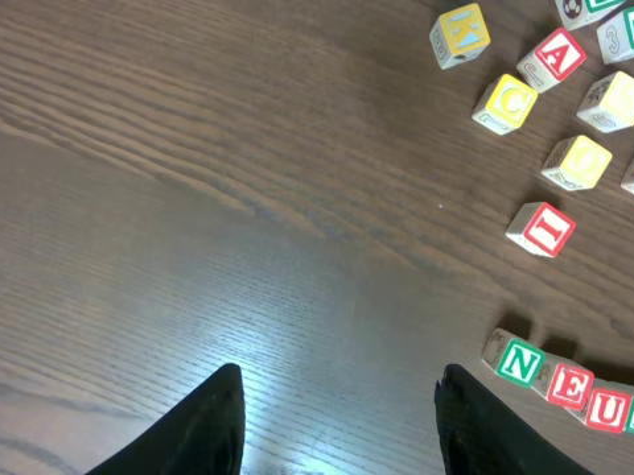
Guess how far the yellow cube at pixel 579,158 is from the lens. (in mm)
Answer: 309 mm.
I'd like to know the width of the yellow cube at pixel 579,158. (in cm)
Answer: 3.8 cm.
